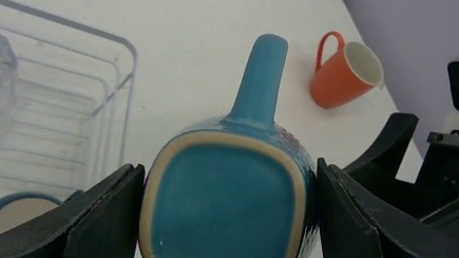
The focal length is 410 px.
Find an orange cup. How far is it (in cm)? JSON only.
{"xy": [352, 71], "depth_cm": 61.9}
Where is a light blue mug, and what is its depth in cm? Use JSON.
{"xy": [228, 226], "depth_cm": 12.8}
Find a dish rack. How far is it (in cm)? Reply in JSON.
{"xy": [64, 142], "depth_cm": 44.6}
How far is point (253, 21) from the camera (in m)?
0.708
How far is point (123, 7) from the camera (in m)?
0.572
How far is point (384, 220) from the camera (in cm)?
9.1
